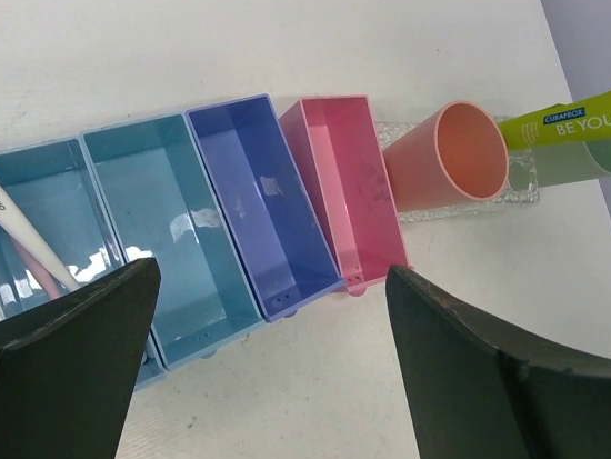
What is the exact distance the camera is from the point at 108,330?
0.11 meters

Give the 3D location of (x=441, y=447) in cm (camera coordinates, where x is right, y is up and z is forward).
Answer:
(3.0, -4.8, 9.7)

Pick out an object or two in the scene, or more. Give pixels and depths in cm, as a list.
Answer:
- pink box [349, 189]: 44.5 cm
- darker blue bin [253, 200]: 40.5 cm
- toothbrush [1, 213]: 25.3 cm

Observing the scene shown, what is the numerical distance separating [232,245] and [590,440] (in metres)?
0.28

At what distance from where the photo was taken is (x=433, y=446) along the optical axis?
10.3 centimetres

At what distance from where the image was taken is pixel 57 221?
32.1 cm

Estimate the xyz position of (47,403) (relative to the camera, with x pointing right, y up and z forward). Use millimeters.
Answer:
(-49, -33, 81)

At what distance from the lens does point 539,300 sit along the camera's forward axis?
0.58 metres

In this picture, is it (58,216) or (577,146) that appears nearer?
(58,216)

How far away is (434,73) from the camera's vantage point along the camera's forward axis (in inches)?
22.05

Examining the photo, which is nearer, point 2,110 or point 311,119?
point 2,110

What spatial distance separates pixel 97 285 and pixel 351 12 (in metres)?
0.49

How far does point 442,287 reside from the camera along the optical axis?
1.660 feet

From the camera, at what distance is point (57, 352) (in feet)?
0.28

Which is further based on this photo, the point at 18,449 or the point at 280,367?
the point at 280,367

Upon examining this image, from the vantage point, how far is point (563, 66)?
0.74 meters

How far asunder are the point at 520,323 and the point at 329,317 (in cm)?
28.0

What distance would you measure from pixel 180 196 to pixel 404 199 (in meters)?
0.20
